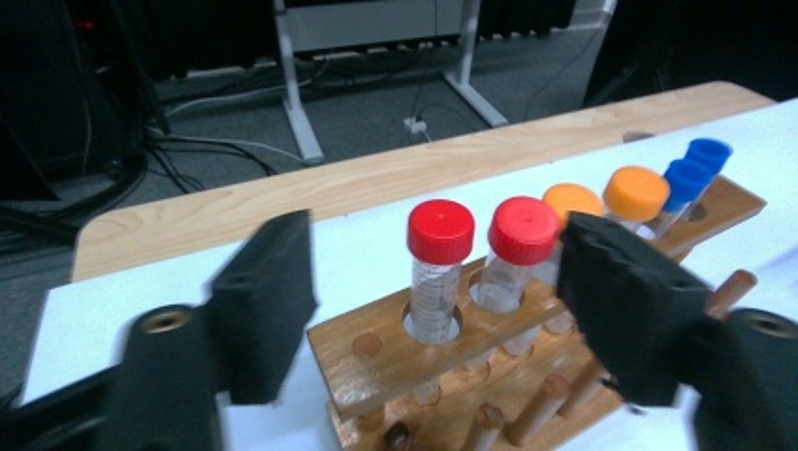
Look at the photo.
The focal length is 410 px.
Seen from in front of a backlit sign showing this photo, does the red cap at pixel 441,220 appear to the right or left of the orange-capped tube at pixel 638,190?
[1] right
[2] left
[2] left
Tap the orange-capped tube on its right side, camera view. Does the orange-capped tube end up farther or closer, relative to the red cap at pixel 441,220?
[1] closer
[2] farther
[1] closer
